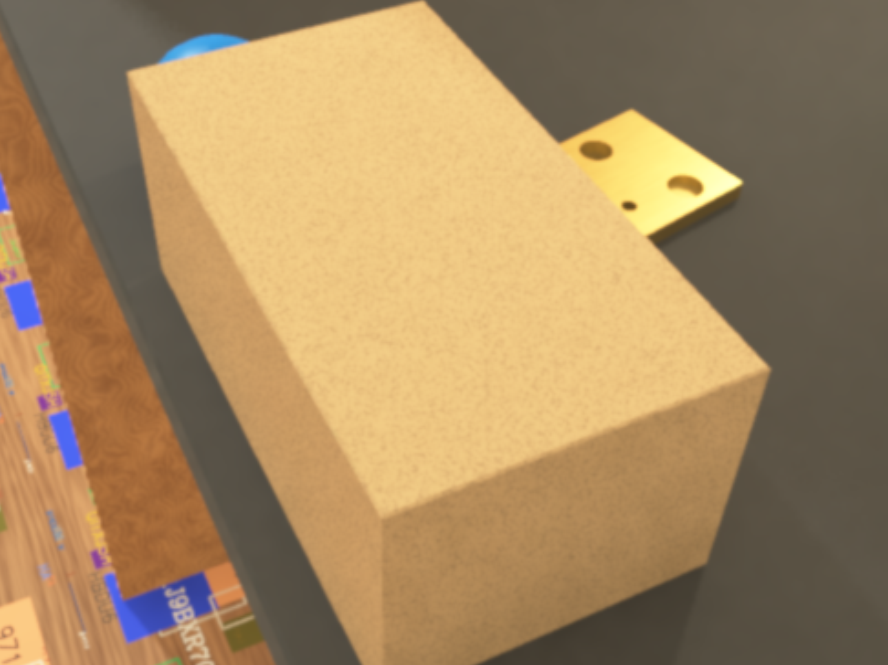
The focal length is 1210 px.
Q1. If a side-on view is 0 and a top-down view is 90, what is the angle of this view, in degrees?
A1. 45

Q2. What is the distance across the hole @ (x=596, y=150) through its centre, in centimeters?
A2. 1.5

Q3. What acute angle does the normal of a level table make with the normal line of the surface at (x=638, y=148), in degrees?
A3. 0

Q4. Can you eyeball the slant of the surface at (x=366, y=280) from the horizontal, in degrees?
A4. 0

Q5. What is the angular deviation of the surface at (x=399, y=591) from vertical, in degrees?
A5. 0

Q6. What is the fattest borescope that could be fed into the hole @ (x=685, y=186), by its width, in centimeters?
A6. 1.7

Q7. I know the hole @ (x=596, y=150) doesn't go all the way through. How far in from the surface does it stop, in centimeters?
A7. 0.7

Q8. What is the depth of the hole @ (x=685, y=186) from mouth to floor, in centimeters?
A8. 0.5

